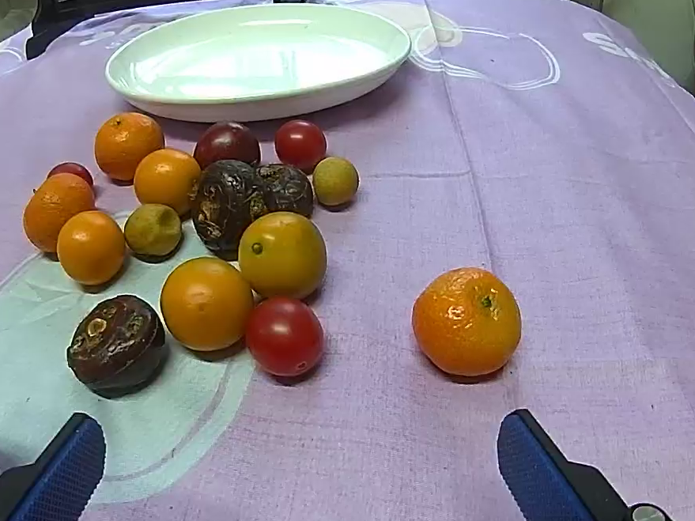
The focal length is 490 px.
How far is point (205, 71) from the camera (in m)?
0.400
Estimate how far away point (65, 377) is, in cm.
19.2
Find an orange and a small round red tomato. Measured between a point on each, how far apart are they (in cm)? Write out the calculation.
Orange: pixel (465, 319), depth ≈ 17.1 cm
Small round red tomato: pixel (285, 334), depth ≈ 17.6 cm
Gap across the image ≈ 6.6 cm
Depth gap = 17.6 − 17.1 = 0.5 cm
Distance = √(gap across the image² + depth gap²) = √(6.6² + 0.5²) = 6.6 cm
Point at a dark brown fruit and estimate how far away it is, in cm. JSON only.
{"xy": [118, 348], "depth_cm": 17.7}
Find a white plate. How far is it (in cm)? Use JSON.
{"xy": [254, 62], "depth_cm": 40.5}
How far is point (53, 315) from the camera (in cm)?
21.7
